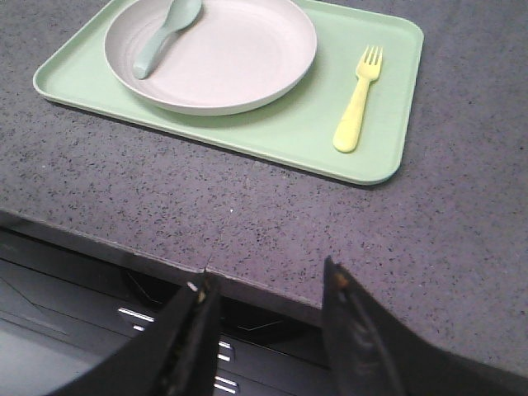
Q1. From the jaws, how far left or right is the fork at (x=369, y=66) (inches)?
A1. From here, 4.5 in to the right.

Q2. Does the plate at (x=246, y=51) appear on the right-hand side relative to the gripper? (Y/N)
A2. N

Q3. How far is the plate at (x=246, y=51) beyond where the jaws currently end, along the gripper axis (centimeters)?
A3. That'd be 39.1 cm.

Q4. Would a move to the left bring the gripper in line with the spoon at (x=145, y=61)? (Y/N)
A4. Y

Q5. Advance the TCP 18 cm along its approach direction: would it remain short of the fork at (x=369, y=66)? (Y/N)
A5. Y

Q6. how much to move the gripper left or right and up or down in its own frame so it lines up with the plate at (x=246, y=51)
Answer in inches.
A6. To line the gripper up with the plate at (x=246, y=51) in its own frame, it should move 0.9 in to the left and 2.1 in up.

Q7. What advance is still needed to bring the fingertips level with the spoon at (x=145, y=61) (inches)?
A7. That'd be 13.7 in.

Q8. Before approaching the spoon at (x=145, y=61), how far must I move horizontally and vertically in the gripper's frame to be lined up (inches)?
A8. Go 5.0 in to the left and 1.8 in up.

